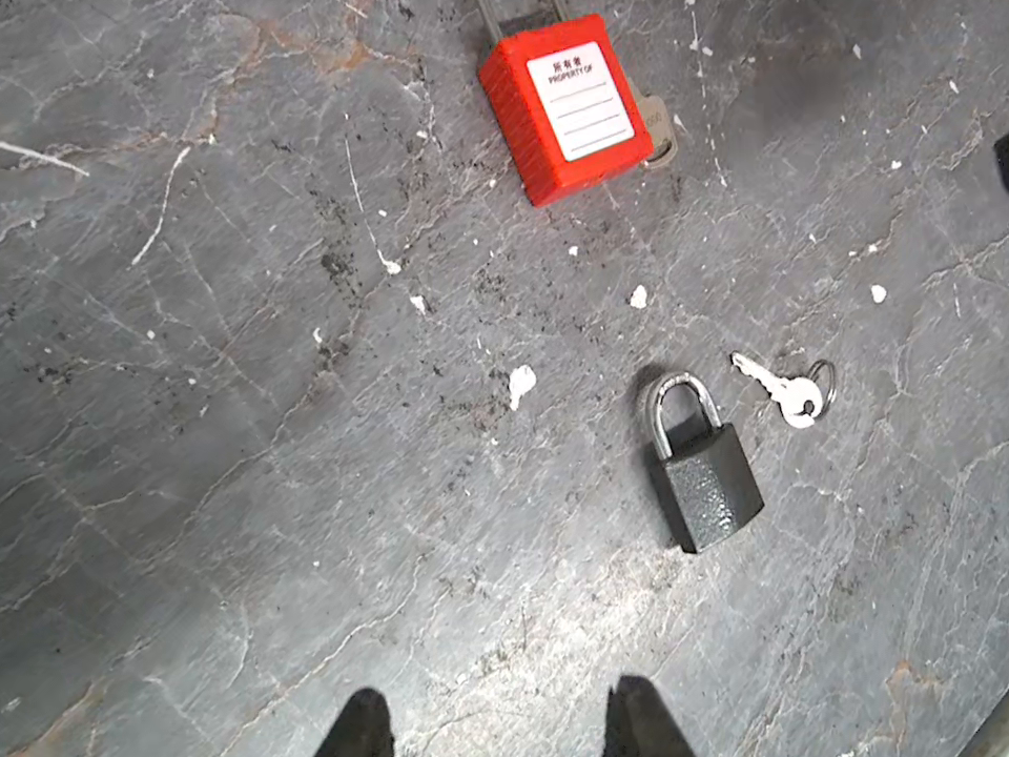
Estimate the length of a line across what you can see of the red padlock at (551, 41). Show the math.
Actual size ≈ 4.2 cm
Endpoints: (478, 72), (603, 21)
Size in pixels = sqrt((603 - 478)^2 + (72 - 21)^2) = 135 px
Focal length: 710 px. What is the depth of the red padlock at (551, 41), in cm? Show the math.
Distance from the camera = focal length * actual size / size in pixels = 710 * 4.2 / 135 = 22.1 cm
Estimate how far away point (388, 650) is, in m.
0.188
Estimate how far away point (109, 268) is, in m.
0.177
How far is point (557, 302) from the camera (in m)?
0.224
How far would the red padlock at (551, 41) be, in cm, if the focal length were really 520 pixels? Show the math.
Distance from the camera = focal length * actual size / size in pixels = 520 * 4.2 / 135 = 16.2 cm
